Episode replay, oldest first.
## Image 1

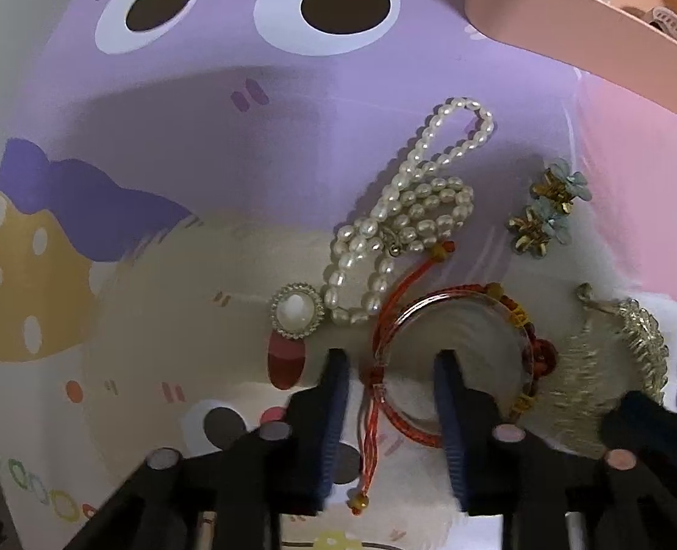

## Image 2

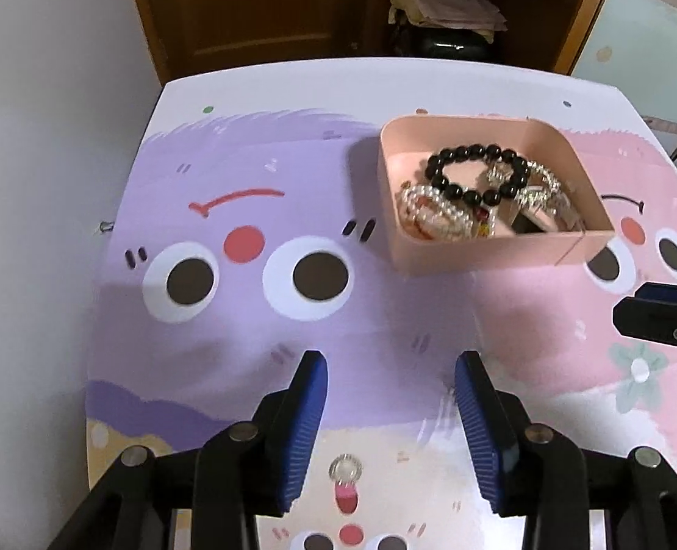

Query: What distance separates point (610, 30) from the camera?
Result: roughly 23.1 inches
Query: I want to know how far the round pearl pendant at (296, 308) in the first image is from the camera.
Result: roughly 5.1 inches
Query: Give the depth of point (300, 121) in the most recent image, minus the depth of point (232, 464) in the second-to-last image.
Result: 10.9 inches
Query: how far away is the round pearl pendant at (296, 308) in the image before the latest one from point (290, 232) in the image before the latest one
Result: roughly 1.1 inches
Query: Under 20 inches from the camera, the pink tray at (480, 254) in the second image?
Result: yes
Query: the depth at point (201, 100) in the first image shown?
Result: roughly 5.4 inches
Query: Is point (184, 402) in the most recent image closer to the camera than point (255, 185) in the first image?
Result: no
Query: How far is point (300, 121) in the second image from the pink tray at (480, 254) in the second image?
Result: roughly 8.6 inches
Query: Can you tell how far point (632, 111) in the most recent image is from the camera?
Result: roughly 15.3 inches
